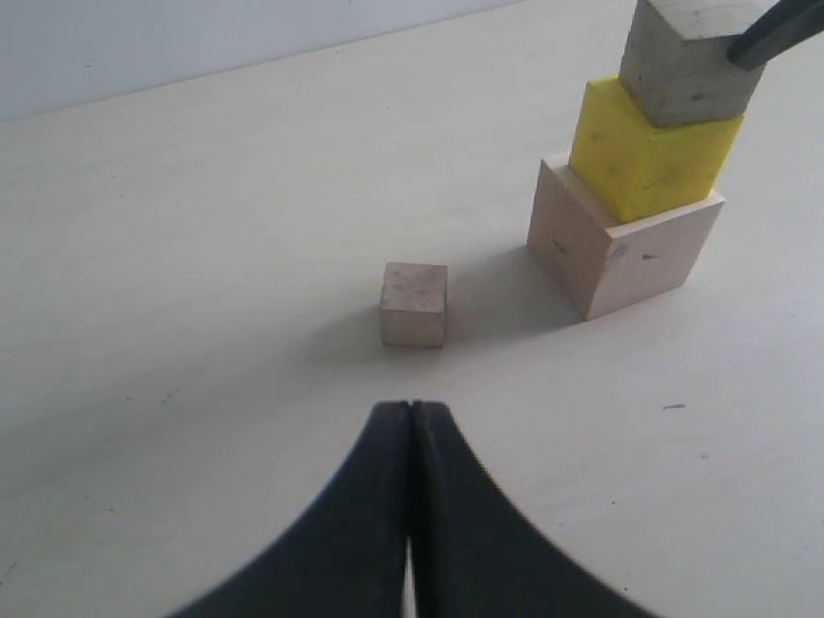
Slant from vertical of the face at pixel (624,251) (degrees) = 0
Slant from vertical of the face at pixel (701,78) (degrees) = 2
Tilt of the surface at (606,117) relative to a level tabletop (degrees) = 89
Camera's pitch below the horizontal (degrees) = 52
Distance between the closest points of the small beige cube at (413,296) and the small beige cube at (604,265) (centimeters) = 7.8
